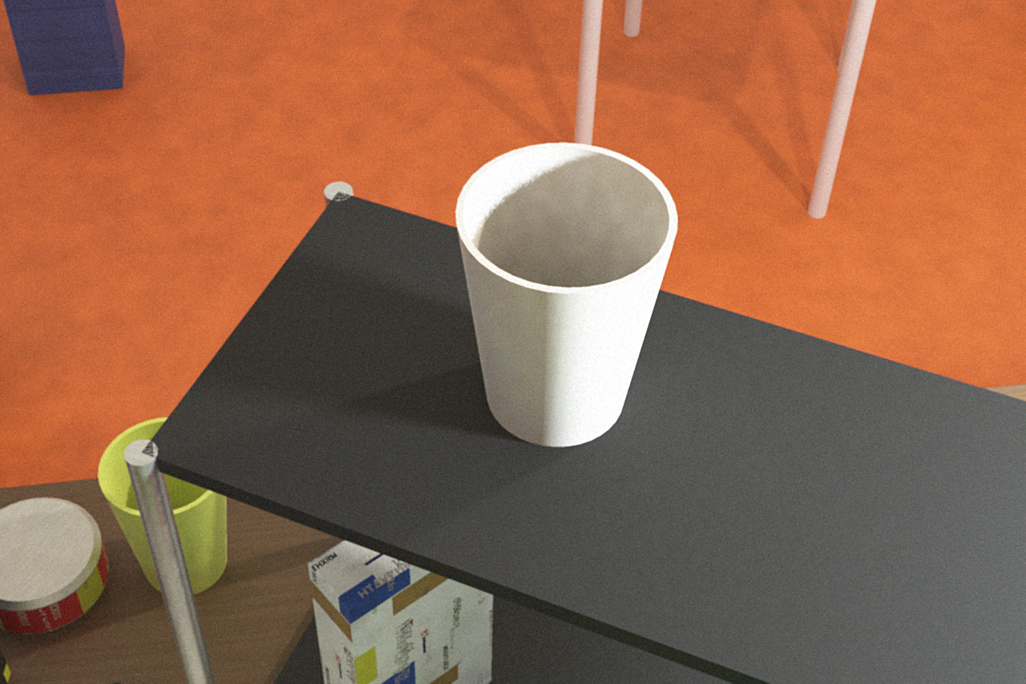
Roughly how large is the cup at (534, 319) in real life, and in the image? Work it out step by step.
True size ≈ 12.8 cm
Edge pixels: (502, 425), (589, 146)
Size in pixels = √((589 − 502)² + (425 − 146)²) = 292 px
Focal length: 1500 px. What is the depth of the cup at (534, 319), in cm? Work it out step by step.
Depth = focal length × true size / size in pixels = 1500 × 12.8 / 292 = 65.8 cm
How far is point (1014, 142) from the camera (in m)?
2.481
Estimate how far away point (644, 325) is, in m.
0.614
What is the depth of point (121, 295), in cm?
220.0
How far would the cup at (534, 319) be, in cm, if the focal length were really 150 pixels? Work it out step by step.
Depth = focal length × true size / size in pixels = 150 × 12.8 / 292 = 6.6 cm
